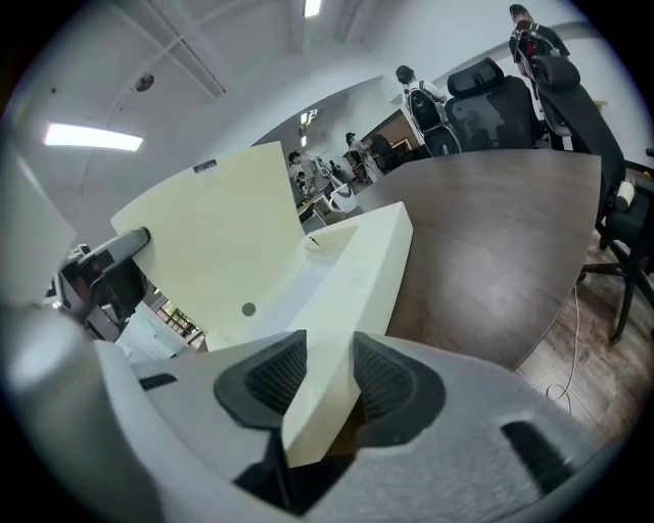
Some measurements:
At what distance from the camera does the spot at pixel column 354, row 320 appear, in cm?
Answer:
About 11.7 cm.
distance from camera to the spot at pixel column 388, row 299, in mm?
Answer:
Maybe 144 mm.
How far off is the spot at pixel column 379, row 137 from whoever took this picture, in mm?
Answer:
2548 mm from the camera.
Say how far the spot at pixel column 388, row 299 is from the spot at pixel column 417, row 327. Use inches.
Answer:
Around 1.5 in.
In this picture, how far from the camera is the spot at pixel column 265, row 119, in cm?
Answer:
192.2 cm, roughly.
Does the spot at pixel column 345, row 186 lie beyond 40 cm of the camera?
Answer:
yes
